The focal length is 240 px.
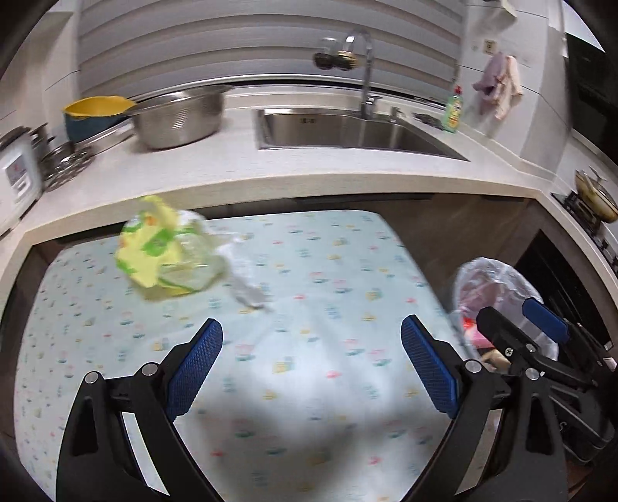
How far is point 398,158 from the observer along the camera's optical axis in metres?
0.44

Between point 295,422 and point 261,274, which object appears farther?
point 261,274

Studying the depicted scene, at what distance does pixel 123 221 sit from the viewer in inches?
11.88

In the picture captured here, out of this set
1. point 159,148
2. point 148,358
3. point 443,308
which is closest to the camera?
point 148,358

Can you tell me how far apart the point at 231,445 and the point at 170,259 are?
0.20 meters

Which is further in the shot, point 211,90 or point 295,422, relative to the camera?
point 211,90

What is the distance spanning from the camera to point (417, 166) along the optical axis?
1.394 ft

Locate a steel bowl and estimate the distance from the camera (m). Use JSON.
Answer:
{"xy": [179, 115], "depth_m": 0.376}

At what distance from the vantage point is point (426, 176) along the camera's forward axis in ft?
1.32

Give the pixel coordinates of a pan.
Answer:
(595,197)

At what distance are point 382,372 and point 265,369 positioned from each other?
11.5 cm

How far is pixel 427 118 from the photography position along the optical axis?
0.80 metres

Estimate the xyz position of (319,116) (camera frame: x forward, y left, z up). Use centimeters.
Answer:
(73.7, -3.2, 46.9)

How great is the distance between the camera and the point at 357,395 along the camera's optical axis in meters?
0.19

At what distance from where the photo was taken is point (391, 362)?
0.21m

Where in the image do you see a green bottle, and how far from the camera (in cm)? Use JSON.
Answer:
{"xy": [454, 112], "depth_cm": 73.9}

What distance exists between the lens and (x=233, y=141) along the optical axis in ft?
1.46

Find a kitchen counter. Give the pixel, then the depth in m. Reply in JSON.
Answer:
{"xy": [231, 173], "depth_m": 0.337}

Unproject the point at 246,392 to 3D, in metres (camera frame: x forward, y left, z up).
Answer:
(0.187, 0.059, -0.131)

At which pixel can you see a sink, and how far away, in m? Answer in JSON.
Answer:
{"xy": [347, 131], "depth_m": 0.779}

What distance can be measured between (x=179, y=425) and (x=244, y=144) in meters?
0.47

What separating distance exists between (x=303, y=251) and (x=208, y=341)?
0.765ft

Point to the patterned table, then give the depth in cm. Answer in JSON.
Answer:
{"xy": [309, 386], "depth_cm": 19.7}
